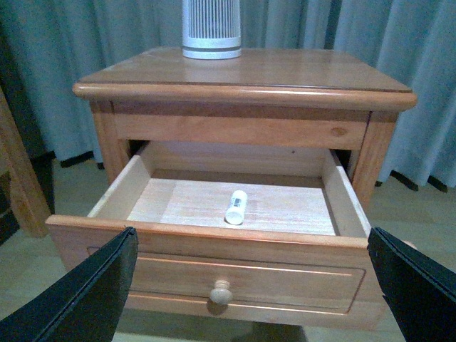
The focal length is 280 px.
would 20 cm of forward travel leave the gripper short of the drawer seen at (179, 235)
Answer in JSON.
=> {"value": false}
Are my fingertips within 10 cm of the small round knob? Answer in JSON.
=> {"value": false}
Give the straight-line distance between the medicine bottle and the tool tip. I need it in cm. Answer in JSON.
=> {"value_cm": 37.9}
teleop check: sideways distance from claw to the drawer? I need it in cm. Answer in JSON. Count left as positive.
=> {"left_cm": 5.8}
